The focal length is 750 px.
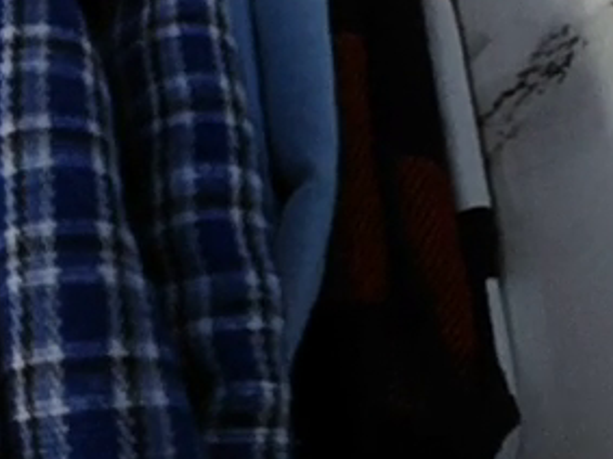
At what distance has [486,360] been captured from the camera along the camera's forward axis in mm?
95

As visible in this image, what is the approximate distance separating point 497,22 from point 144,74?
0.186 feet

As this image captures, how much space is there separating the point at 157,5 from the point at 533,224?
0.055m

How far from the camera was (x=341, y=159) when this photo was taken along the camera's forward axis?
0.095m

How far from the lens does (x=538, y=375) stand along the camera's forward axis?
3.66 inches

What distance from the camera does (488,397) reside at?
0.093 meters

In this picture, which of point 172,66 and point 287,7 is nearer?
point 172,66

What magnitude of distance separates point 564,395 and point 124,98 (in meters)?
0.063

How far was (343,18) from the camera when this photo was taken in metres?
0.103

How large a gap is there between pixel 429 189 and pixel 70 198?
0.176ft

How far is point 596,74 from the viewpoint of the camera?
0.086m

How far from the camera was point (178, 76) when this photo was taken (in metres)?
0.068

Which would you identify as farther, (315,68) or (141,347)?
(315,68)

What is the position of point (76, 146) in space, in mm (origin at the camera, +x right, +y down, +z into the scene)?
(-19, -7, 59)

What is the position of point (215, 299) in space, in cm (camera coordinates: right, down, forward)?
(-0.8, 0.6, 6.5)

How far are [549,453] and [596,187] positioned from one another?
0.035 metres

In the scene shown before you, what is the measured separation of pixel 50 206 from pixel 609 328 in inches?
2.50

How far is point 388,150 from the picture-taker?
9.8 cm

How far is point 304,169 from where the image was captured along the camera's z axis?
0.087 m

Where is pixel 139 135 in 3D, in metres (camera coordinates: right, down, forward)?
(-0.016, -0.008, 0.068)

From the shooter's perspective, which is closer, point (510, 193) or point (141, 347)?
point (141, 347)
